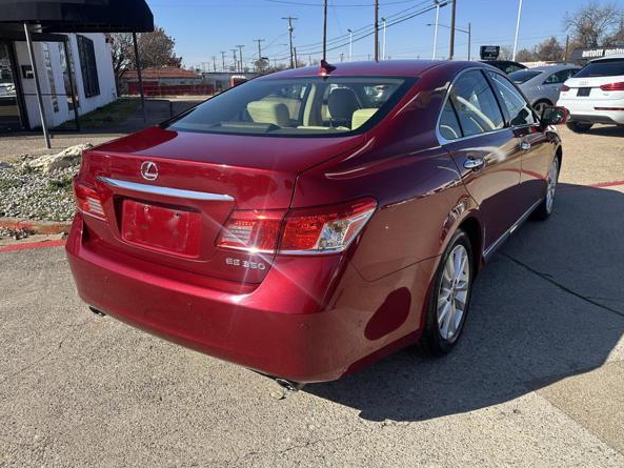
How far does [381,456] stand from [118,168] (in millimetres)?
1790

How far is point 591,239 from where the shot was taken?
5293 mm

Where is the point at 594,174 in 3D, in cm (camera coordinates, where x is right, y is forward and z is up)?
(440, 827, 94)

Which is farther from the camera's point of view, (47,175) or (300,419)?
(47,175)

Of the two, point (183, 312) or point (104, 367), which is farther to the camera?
point (104, 367)

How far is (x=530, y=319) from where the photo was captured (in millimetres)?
3641

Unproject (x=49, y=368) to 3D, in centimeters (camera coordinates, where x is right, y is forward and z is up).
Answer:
(-149, 307, -77)

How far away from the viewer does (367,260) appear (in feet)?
7.30

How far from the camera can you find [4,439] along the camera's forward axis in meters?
2.51

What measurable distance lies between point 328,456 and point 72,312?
224cm

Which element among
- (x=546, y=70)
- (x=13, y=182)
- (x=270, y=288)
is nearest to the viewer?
(x=270, y=288)

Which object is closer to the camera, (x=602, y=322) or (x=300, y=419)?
(x=300, y=419)

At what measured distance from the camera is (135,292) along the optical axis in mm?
2512

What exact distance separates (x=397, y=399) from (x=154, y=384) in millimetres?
1309

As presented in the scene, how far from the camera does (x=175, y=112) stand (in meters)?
22.3

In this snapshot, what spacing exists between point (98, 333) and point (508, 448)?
2.51 m

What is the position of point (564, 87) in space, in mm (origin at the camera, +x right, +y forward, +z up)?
(5683, 11952, 3292)

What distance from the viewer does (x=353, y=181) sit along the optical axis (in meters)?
2.21

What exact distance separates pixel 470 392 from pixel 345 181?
1.43m

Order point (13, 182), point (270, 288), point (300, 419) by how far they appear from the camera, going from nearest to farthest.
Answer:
point (270, 288), point (300, 419), point (13, 182)

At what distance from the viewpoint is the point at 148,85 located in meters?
59.0

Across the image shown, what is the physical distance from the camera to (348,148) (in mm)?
2362

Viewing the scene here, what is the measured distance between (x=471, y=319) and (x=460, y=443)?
131cm
